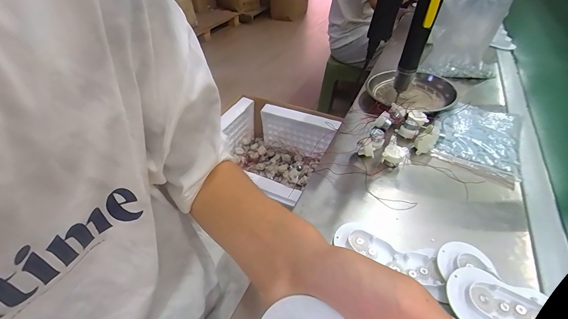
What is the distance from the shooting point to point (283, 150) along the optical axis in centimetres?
99.0

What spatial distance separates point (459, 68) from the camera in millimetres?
659

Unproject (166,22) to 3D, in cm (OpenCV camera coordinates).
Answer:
(-8.6, -10.1, 20.2)

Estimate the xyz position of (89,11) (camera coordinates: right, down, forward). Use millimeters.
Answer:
(-116, -88, 163)

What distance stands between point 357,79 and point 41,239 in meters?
1.26

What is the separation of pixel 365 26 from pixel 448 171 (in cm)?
88.9

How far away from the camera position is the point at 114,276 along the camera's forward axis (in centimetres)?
25.0

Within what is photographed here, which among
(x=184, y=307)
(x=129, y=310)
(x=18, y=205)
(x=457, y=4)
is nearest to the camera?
(x=18, y=205)

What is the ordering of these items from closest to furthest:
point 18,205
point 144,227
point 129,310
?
point 18,205, point 144,227, point 129,310

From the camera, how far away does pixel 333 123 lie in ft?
2.68

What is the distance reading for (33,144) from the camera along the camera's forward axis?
15.6 centimetres

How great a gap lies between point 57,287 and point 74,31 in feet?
0.62

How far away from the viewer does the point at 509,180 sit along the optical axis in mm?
423

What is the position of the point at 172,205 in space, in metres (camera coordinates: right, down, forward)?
(-0.130, 0.054, 0.321)

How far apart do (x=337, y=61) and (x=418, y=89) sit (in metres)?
0.73

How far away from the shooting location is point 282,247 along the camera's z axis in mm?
188

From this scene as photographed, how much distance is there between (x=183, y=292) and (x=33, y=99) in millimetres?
273

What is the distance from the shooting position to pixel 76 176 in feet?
0.61

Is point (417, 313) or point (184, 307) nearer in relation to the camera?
point (417, 313)

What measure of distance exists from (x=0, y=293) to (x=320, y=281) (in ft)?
0.64

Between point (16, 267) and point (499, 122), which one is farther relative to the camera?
point (499, 122)

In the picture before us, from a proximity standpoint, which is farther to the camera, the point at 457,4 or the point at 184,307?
the point at 457,4

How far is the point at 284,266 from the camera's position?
0.579 feet
